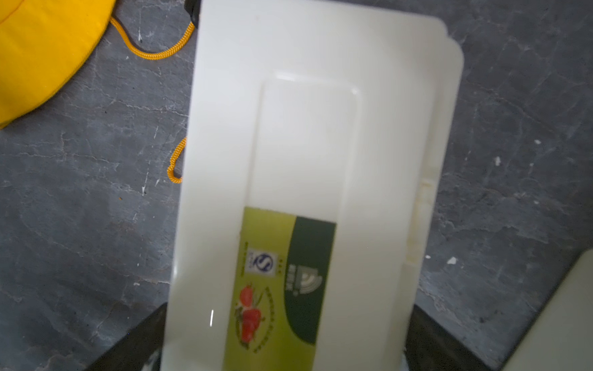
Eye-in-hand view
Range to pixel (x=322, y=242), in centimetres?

7

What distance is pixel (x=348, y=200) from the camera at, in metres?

0.07

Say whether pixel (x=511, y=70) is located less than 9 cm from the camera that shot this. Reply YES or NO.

NO

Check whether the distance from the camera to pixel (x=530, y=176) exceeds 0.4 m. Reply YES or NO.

NO

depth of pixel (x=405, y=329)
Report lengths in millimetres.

82

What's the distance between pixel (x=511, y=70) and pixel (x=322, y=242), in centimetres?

17

